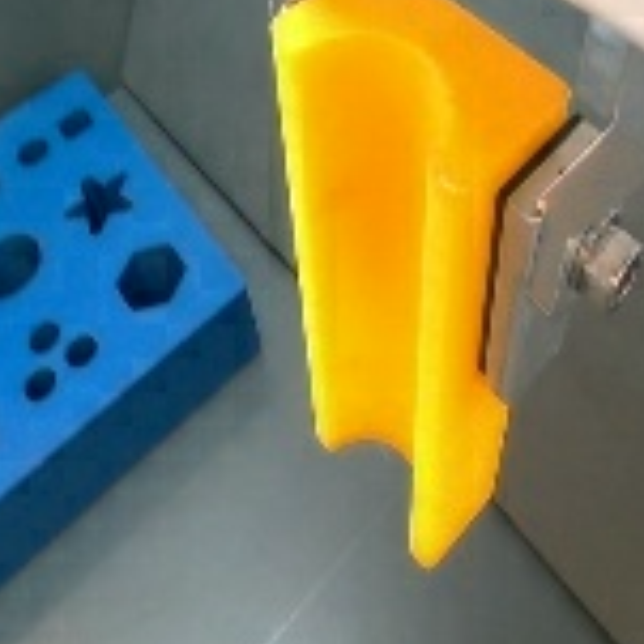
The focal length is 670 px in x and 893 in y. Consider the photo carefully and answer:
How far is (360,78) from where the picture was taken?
12.5 centimetres

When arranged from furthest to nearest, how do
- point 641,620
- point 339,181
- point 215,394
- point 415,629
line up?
point 215,394 > point 415,629 > point 641,620 > point 339,181

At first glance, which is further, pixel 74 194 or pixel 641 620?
pixel 74 194

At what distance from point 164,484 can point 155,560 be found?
0.126 feet

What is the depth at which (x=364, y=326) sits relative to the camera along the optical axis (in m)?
0.15

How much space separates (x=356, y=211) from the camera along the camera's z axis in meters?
0.14

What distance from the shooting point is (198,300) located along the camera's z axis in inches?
16.53

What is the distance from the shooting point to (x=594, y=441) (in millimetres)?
337

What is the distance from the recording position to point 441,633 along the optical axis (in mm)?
352

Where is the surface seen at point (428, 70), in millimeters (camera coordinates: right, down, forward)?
(19, -33, 119)

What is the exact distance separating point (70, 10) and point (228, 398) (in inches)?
11.61

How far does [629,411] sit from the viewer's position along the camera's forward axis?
325 mm

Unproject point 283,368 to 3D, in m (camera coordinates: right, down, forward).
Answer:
(-0.025, 0.024, 0.450)

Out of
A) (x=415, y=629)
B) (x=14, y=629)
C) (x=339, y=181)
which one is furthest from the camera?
(x=14, y=629)

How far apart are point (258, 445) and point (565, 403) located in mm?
190

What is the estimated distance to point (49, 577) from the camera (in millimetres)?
400

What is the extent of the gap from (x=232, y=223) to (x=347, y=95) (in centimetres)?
40.1

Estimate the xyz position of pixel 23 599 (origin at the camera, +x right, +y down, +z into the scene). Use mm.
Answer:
(-172, 121, 395)

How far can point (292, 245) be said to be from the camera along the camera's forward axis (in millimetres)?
483

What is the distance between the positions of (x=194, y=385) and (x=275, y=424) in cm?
5.4

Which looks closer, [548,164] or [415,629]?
[548,164]

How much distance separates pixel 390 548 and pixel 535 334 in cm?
28.1

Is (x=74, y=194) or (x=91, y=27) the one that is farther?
(x=91, y=27)
